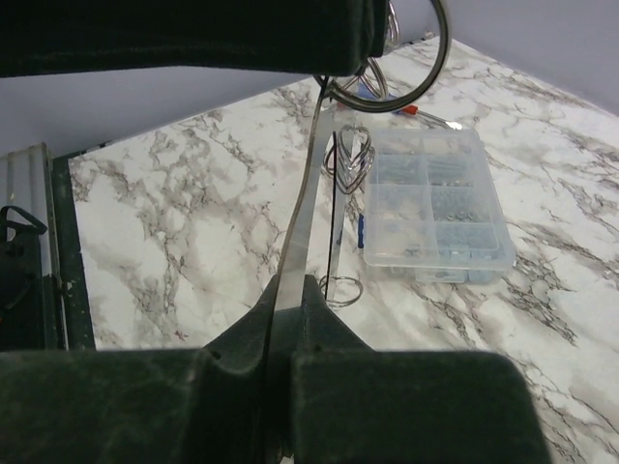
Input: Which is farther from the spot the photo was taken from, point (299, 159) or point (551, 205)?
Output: point (299, 159)
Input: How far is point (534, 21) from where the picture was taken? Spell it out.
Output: fifty-nine centimetres
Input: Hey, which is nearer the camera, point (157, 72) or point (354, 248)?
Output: point (354, 248)
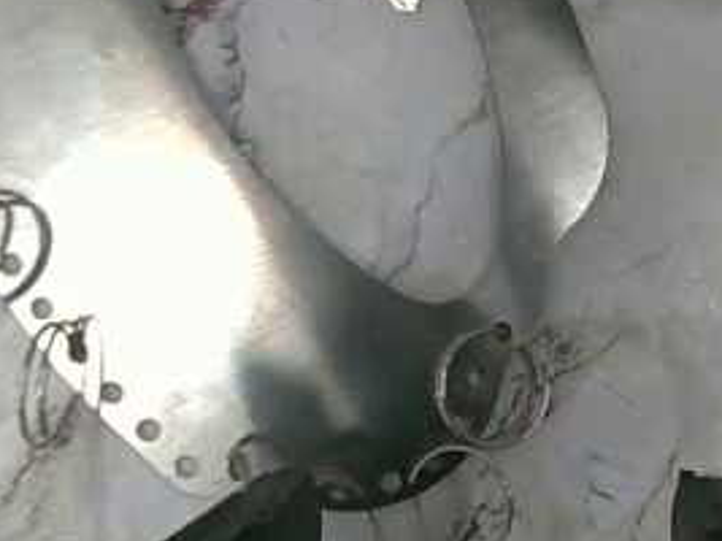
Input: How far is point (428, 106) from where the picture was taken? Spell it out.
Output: twenty-one centimetres
